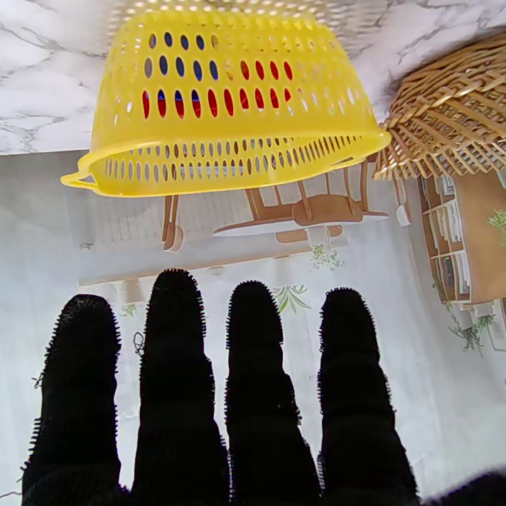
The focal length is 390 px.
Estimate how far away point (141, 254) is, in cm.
64.7
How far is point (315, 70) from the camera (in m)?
0.19
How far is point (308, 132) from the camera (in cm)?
17.3
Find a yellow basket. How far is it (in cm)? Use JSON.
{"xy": [235, 111], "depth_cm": 16.5}
